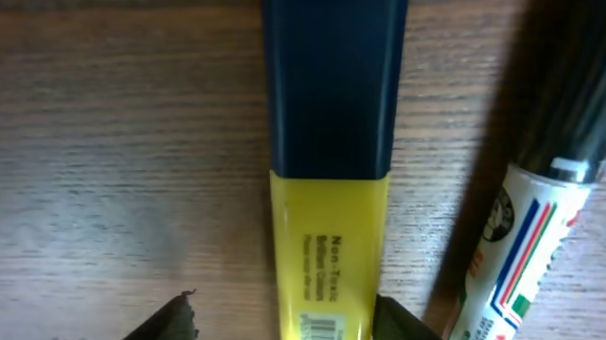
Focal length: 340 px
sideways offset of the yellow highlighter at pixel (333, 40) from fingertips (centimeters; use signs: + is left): -0.9
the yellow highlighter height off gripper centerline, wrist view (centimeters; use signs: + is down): -7.0
